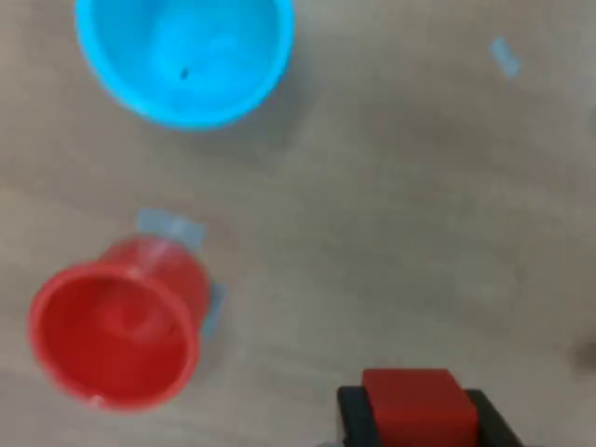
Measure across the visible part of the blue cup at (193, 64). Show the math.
Physical span ≈ 9.5 cm
Edge pixels: (88, 64), (287, 64)
Apparent span = 287 - 88 = 199 px
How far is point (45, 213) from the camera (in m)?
0.377
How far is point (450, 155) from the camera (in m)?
0.345
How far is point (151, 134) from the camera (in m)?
0.355
